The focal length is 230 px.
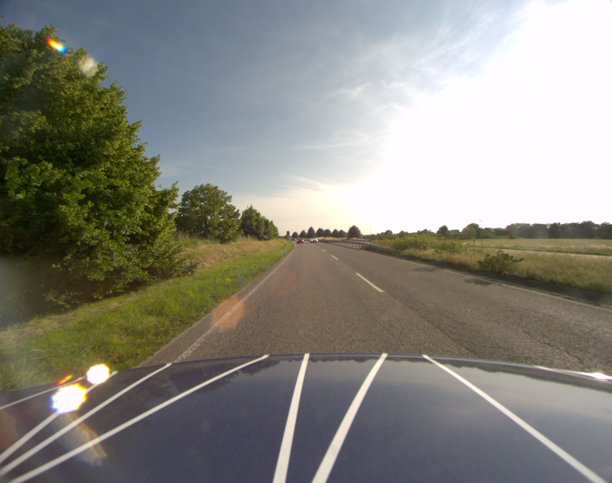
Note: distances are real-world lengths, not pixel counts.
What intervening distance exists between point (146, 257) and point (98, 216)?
2.89 meters

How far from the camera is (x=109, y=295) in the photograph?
20.1 feet

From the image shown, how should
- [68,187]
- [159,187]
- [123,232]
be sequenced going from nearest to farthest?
[68,187] → [123,232] → [159,187]

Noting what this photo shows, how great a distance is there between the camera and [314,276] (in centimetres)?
965

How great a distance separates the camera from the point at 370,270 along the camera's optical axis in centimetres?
1067

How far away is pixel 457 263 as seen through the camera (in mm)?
10066

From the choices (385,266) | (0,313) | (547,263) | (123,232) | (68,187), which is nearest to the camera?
(0,313)

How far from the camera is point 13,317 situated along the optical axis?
17.6ft

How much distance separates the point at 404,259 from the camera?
14.5 metres

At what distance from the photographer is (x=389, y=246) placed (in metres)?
20.7

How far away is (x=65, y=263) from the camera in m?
5.66

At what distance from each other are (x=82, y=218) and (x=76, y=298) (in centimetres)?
217

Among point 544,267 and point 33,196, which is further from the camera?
point 544,267

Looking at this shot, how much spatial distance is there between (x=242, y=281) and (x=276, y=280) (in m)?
1.46

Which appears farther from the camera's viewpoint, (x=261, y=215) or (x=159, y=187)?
(x=261, y=215)

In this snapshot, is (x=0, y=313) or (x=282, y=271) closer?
(x=0, y=313)

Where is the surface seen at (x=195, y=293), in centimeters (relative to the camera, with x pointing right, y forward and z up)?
(-308, 645, -144)

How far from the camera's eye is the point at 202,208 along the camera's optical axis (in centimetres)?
1890

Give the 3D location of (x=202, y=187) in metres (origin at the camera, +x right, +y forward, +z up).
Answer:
(-8.97, 20.05, 4.67)

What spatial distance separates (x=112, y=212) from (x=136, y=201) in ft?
2.69

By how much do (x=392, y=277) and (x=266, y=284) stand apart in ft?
15.8

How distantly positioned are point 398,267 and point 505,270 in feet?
14.9

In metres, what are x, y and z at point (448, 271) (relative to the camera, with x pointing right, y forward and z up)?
(6.08, 9.76, -1.29)
